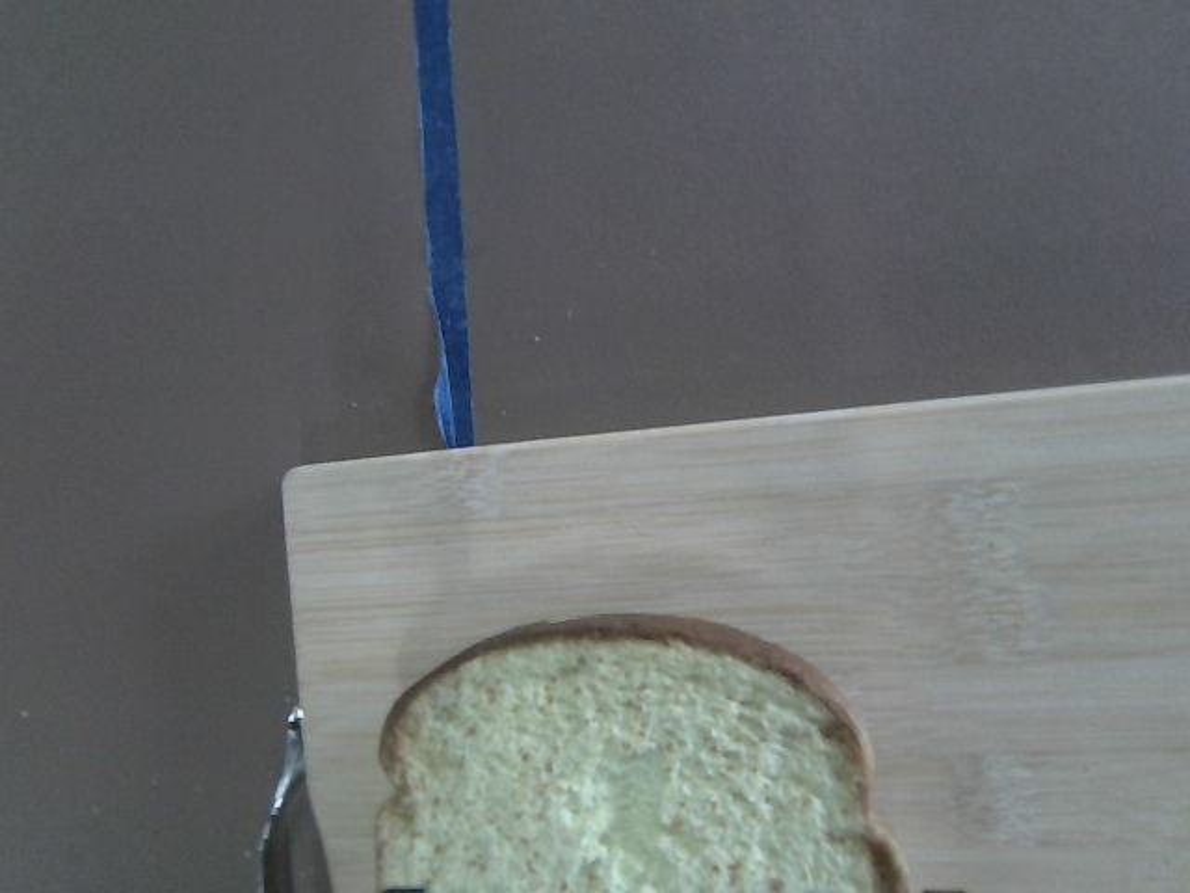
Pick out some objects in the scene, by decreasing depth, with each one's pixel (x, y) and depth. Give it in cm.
- shiny metal object: [292, 856], 23.1 cm
- blue tape strip: [445, 246], 22.5 cm
- wooden cutting board: [997, 586], 18.0 cm
- bread slice: [597, 754], 17.8 cm

